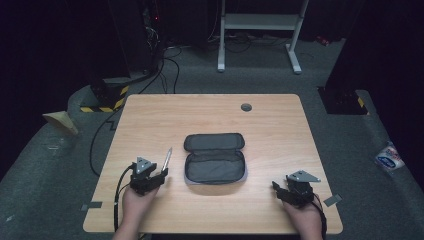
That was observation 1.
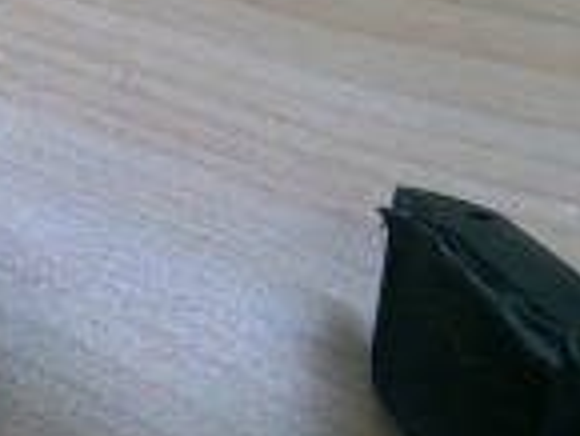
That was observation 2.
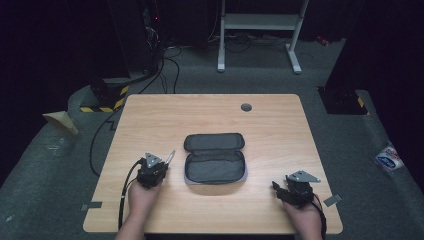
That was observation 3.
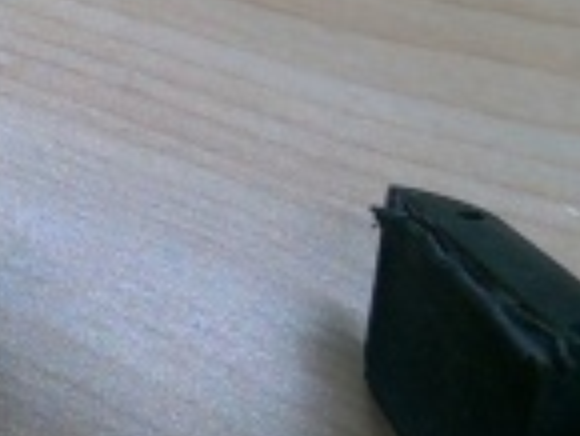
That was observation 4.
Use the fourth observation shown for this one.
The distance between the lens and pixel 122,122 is 12.3 centimeters.
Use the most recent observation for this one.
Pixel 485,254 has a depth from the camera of 8.4 centimeters.
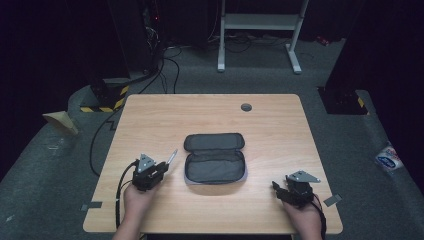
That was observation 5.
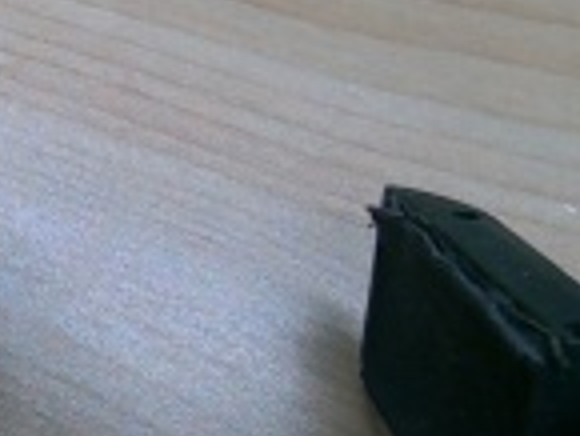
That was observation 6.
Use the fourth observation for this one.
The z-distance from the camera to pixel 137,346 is 10.6 centimeters.
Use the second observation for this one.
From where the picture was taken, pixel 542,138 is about 13.6 centimeters away.
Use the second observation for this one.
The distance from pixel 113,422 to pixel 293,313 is 2.7 centimeters.
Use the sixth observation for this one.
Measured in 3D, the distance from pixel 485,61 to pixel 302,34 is 2.8 centimeters.
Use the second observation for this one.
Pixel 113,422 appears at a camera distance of 10.1 centimeters.
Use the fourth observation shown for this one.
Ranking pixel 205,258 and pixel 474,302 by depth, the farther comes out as pixel 205,258.
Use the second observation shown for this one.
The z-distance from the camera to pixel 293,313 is 11.3 centimeters.
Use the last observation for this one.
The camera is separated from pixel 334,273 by 11.8 centimeters.
